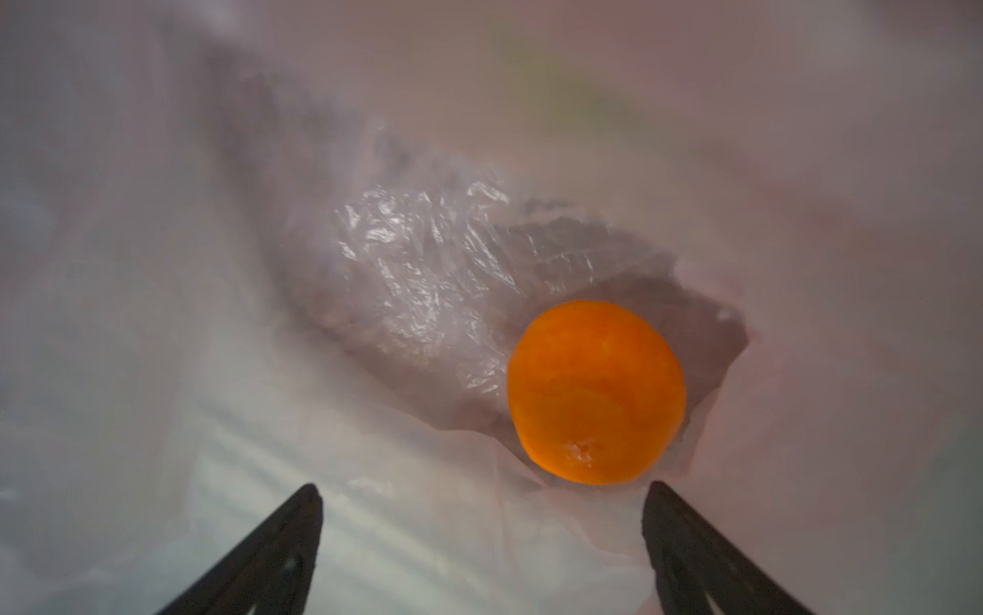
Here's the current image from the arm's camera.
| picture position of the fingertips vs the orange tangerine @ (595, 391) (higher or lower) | Lower. |
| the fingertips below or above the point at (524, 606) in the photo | Above. |
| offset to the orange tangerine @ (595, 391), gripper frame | 1.5 inches to the right, 0.4 inches up and 1.3 inches forward. |
